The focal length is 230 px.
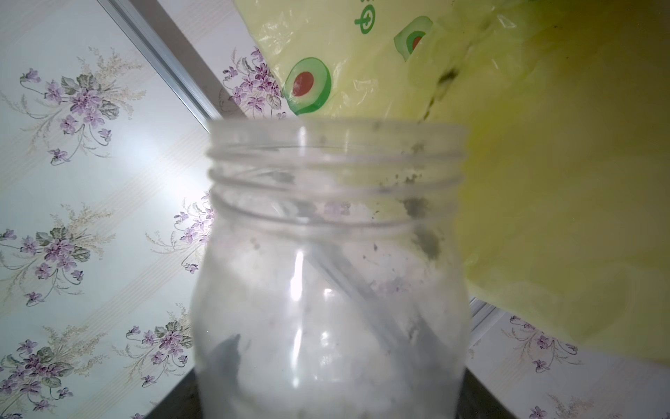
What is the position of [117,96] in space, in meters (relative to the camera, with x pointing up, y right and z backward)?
(0.149, -0.310, -0.342)

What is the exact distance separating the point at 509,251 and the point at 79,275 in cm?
56.1

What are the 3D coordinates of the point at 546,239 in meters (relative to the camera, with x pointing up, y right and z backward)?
(-0.014, 0.096, -0.105)

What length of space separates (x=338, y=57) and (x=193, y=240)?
14.28 inches

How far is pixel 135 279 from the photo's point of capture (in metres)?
0.40

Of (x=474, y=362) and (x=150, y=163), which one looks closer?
(x=150, y=163)

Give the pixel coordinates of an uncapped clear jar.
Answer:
[326,272]

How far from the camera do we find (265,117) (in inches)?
15.58

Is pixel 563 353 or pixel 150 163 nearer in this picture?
pixel 150 163

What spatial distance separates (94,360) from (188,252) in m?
0.23

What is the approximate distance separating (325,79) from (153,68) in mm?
304

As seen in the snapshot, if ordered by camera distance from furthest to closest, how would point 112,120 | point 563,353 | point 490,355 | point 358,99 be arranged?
point 490,355
point 563,353
point 112,120
point 358,99

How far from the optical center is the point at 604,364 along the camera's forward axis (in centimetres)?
40.7

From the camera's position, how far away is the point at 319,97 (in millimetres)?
209

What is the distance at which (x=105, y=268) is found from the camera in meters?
0.38

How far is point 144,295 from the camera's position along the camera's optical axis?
0.40 m

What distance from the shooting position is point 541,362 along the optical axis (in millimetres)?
455

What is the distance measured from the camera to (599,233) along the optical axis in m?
0.09
